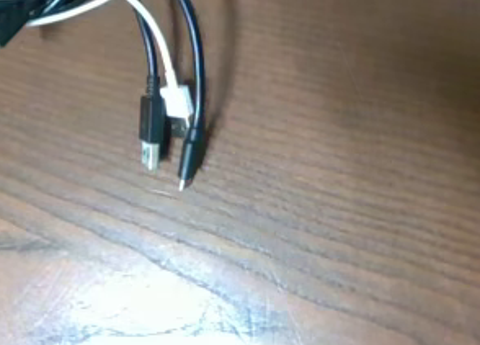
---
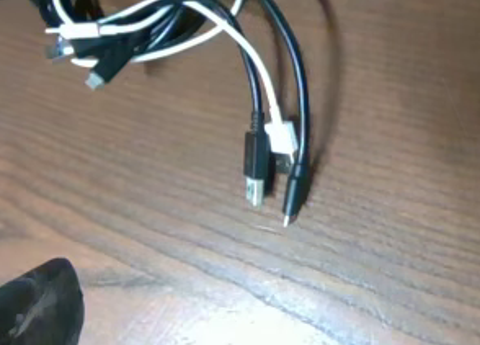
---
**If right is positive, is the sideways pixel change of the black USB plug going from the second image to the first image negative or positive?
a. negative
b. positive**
a

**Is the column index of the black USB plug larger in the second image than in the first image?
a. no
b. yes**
b

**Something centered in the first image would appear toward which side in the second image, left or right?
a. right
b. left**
a

